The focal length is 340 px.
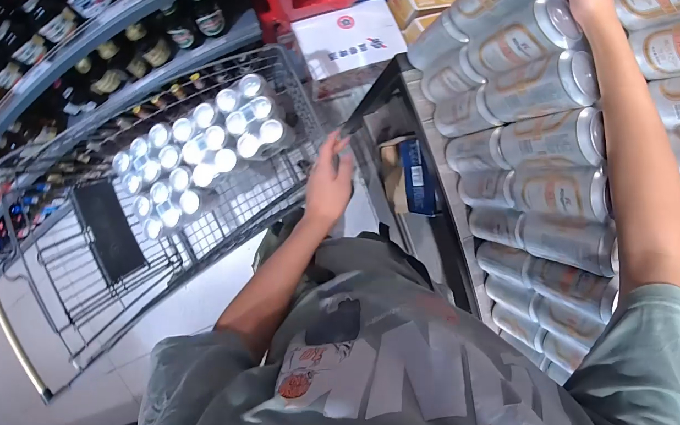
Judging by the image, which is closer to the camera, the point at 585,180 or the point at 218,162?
the point at 585,180

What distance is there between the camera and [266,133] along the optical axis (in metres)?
0.770

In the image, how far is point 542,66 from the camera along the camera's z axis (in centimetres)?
28.9

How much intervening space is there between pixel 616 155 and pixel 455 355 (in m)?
0.243

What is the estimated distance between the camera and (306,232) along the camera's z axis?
0.497 m

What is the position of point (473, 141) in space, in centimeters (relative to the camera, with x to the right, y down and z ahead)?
(20.5, -11.8, 49.3)

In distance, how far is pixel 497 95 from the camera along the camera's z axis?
15.32 inches

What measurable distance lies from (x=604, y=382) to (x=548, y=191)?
0.762 ft

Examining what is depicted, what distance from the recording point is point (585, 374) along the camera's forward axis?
0.699ft

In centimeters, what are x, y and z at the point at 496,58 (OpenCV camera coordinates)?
(18.1, -19.7, 35.1)

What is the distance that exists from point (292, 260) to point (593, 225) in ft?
1.301

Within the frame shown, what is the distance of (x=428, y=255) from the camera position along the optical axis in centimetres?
97.8

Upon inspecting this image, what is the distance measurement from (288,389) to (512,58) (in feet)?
1.334

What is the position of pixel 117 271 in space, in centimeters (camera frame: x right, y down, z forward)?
(-54.7, 11.6, 68.5)

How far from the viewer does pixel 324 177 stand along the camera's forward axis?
0.504 metres

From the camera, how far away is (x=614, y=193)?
0.820 ft

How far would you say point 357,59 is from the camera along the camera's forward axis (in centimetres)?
104.4

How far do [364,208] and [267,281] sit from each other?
39.77 inches

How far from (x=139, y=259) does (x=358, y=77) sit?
944mm
